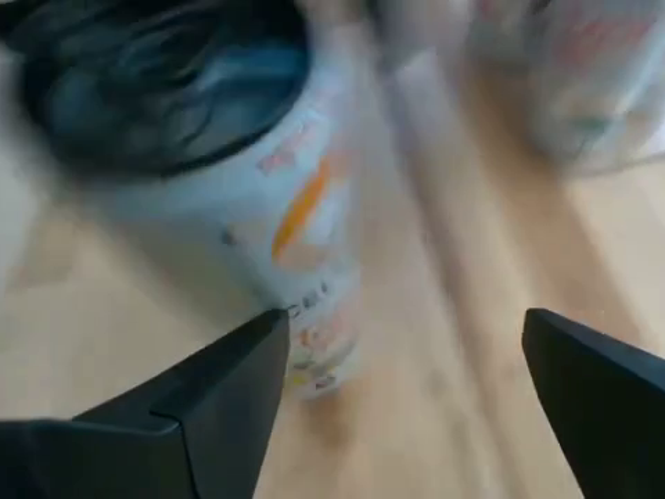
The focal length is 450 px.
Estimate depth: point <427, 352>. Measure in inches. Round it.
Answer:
8 inches
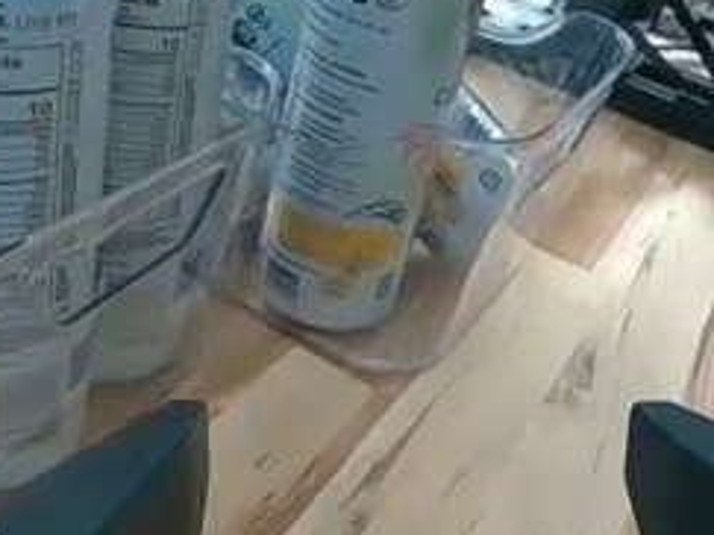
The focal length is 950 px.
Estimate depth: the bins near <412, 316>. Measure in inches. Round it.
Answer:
15 inches
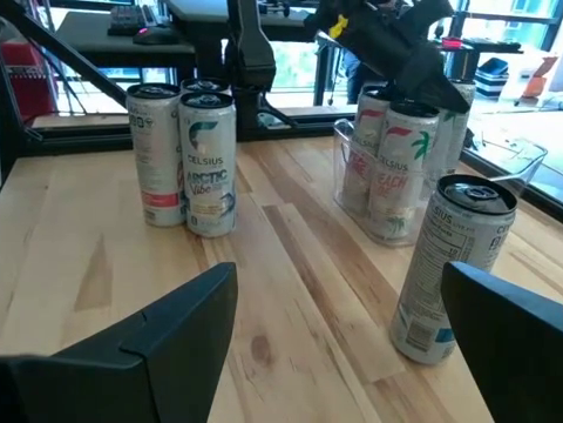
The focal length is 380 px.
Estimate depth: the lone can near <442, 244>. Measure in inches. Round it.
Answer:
10 inches
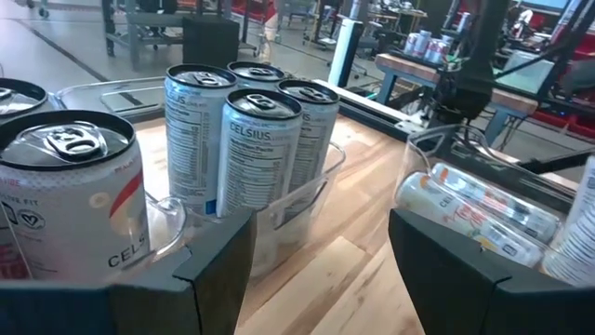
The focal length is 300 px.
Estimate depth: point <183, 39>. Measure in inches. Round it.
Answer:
129 inches
